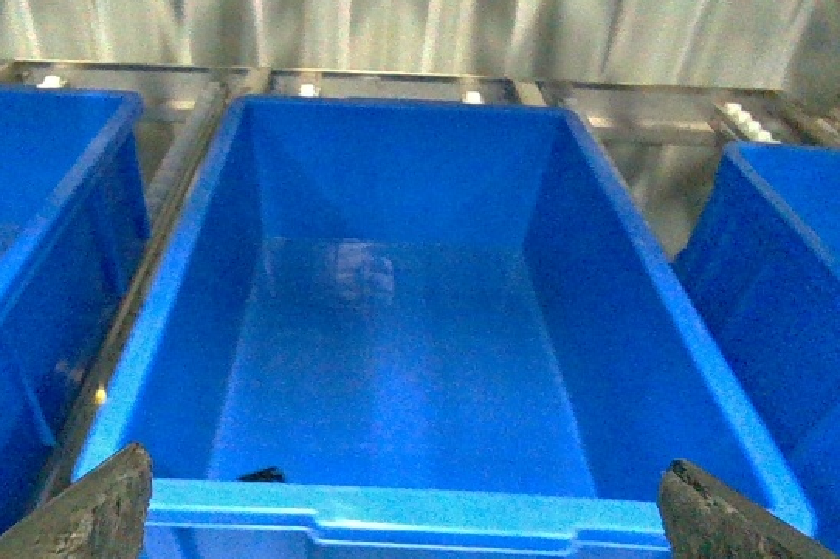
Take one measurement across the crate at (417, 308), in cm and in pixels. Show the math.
Real span ≈ 35.6 cm
Edges: (125, 352), (733, 379)
Apparent span = sqrt((733 - 125)^2 + (379 - 352)^2) = 609 px
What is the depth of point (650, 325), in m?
0.43
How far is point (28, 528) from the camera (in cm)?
7.6
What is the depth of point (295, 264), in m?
0.73
